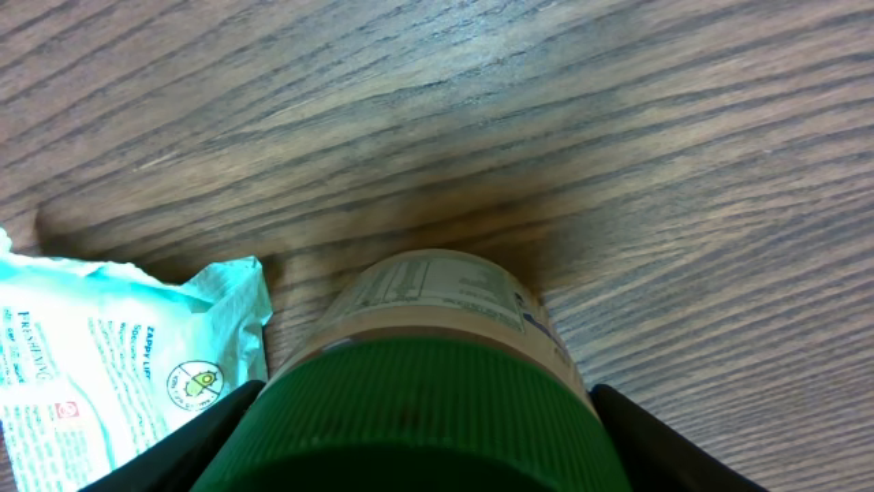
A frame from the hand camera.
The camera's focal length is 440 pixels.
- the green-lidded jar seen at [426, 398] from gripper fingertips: 39 mm.
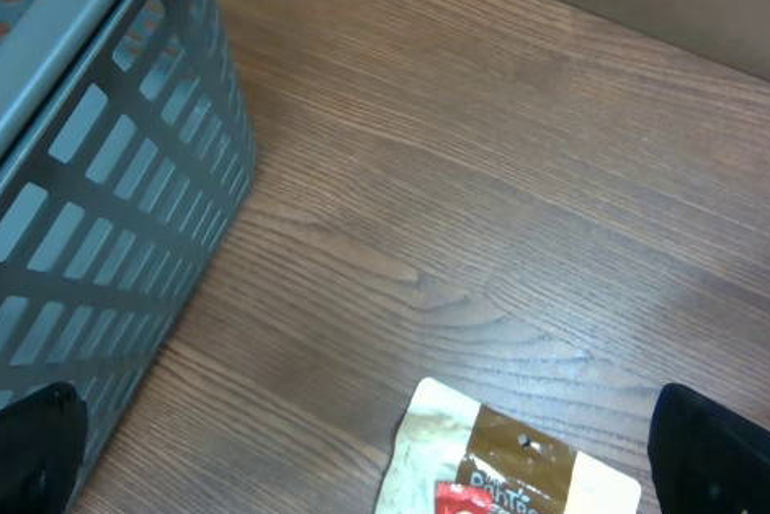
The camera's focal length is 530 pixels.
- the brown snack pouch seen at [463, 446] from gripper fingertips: 281 mm.
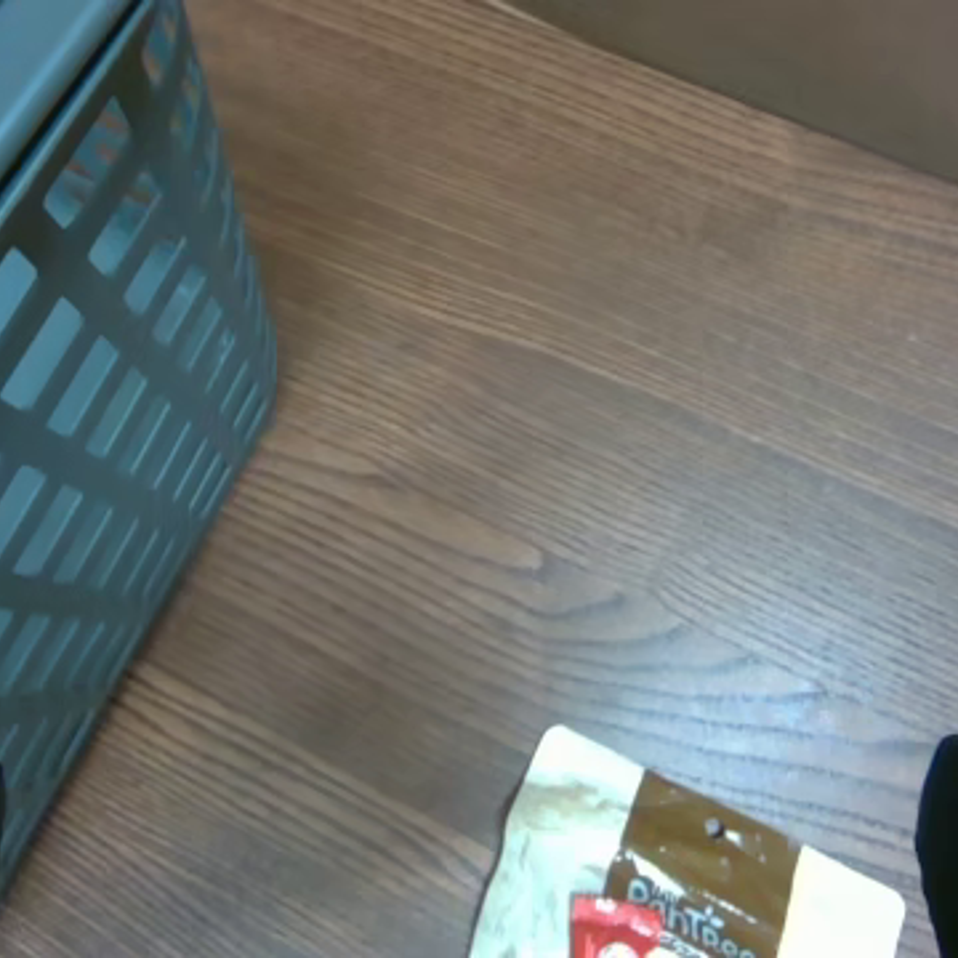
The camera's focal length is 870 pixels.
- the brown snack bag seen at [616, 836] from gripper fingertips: 281 mm.
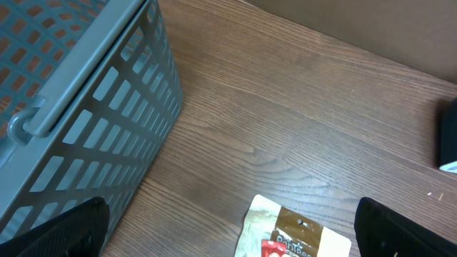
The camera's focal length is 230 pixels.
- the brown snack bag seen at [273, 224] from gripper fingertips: 281 mm.
